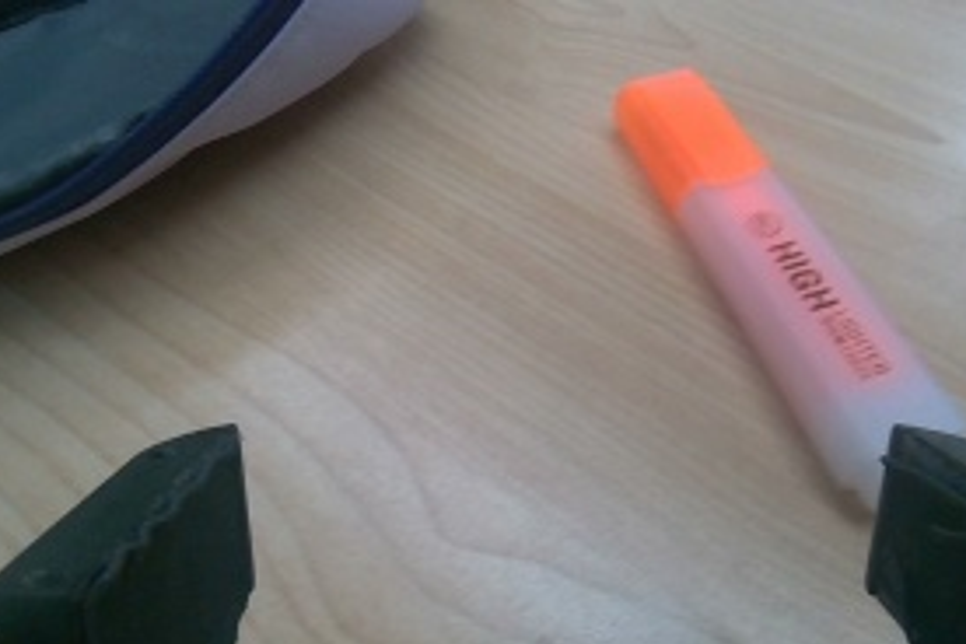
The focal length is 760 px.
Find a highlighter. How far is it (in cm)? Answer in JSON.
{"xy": [775, 278], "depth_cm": 15.7}
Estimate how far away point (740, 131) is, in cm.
18.1
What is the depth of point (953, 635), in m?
0.080
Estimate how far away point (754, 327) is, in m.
0.160
